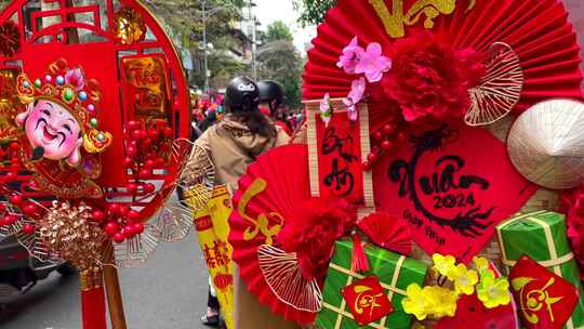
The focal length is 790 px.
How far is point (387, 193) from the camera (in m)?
1.614
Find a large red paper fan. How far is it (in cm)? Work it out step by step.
Pixel: (268, 201)
Endpoints: (260, 301), (279, 147)
Span in the image = √((279 − 260)² + (301 − 147)²) = 155 px
Physical span ≈ 33.0 cm
Depth = focal length × physical span ÷ span in the image = 790 × 33.0 ÷ 155 = 168.2 cm
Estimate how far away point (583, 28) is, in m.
2.243
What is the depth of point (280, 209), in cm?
167.5
